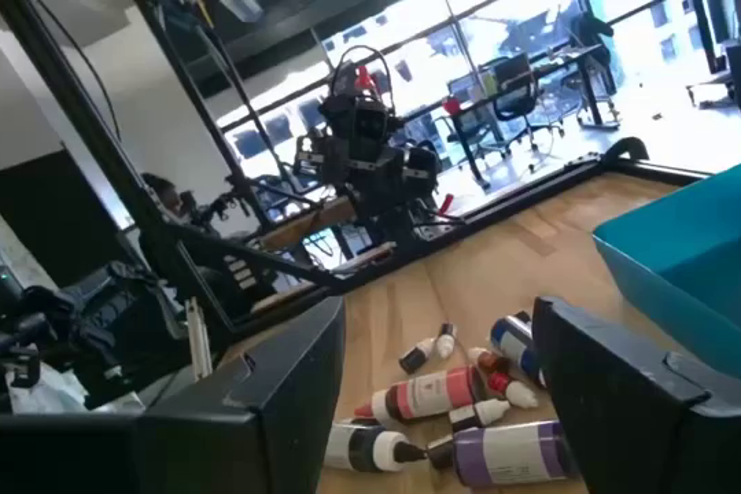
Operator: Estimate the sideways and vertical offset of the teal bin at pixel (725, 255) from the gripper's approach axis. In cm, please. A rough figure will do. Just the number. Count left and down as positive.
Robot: (-28, 10)
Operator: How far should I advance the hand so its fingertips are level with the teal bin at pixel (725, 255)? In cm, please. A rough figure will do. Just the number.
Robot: 28
